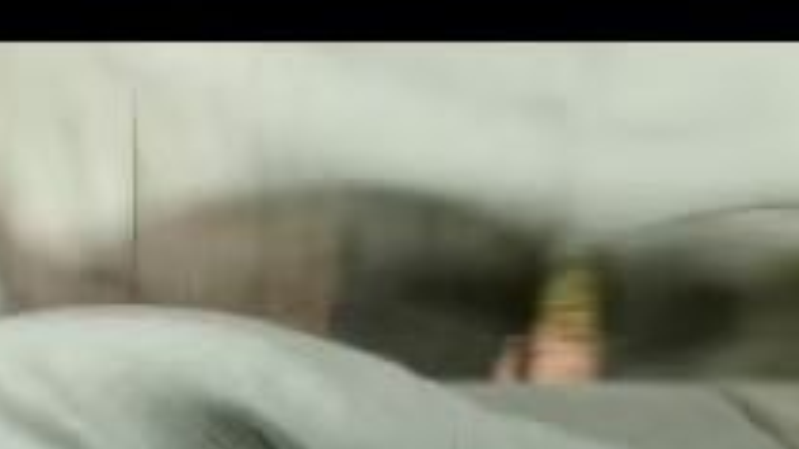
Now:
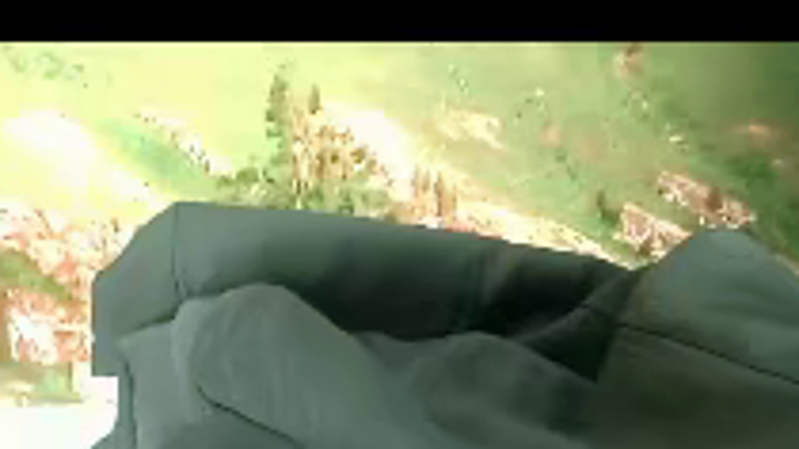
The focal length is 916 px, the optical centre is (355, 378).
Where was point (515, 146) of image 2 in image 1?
out of view
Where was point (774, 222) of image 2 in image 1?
out of view
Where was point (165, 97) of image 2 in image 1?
out of view
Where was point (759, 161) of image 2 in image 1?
out of view
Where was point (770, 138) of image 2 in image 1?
out of view
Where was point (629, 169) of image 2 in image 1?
out of view
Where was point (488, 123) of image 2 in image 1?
out of view
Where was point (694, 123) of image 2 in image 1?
out of view
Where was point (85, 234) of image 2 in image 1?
out of view
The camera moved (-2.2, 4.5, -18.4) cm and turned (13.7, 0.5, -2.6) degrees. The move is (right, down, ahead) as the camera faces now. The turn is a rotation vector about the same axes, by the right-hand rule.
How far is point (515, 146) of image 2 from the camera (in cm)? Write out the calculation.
Match in image 1: out of view, so can't triangulate
Depth ≈ 47.1 cm
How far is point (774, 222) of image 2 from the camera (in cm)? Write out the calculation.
Match in image 1: out of view, so can't triangulate
Depth ≈ 49.6 cm
